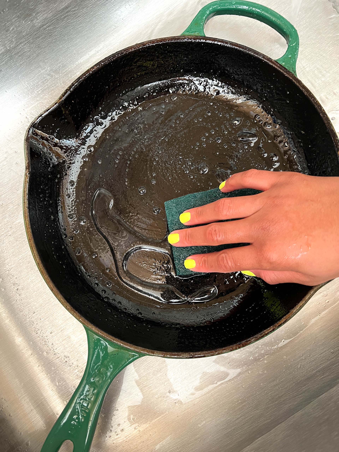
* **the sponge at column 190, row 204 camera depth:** 12.5 inches
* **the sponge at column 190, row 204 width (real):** 2.9 inches
